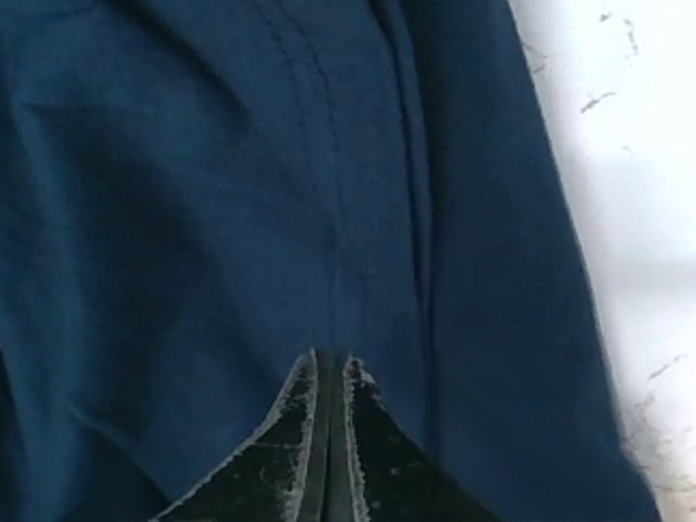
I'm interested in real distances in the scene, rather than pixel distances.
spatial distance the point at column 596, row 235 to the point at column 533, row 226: 1.8 cm
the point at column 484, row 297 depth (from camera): 18.0 cm
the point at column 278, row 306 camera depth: 18.4 cm
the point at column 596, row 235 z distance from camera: 18.1 cm
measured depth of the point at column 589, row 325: 18.6 cm
